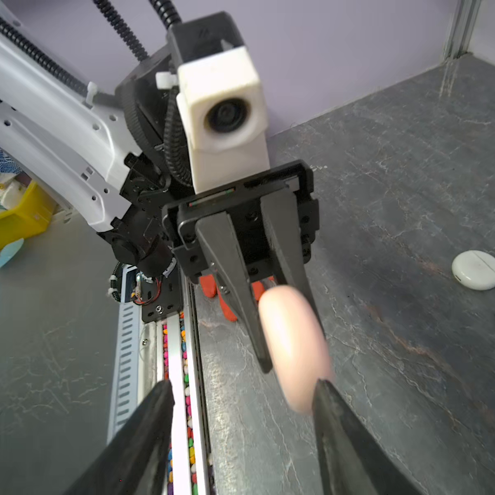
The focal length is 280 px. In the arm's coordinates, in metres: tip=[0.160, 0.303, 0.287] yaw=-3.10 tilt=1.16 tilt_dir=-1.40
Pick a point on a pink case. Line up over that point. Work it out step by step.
Pink case: at (295, 347)
Where the gripper would land: (310, 448)
Offset right in the picture ≈ 0.020 m, after correcting for the viewing angle (in raw pixels, the point is left of the landing spot)
Offset up in the picture ≈ 0.016 m
Picture right, in the arm's axes = (cos(yaw), sin(yaw)) = (cos(-3.10), sin(-3.10)) = (-0.999, -0.042)
Picture up, in the arm's axes = (-sin(yaw), cos(yaw)) = (0.042, -0.999)
Move = offset right · picture right + offset up · picture up = 0.020 · (-0.999, -0.042) + 0.016 · (0.042, -0.999) = (-0.019, -0.017) m
Target = tip + move = (0.160, 0.303) + (-0.019, -0.017) = (0.141, 0.286) m
Distance to move = √((-0.019)² + (-0.017)²) = 0.025 m
Already lined up (within 0.02 m)? 0.025 ≥ 0.02, so no
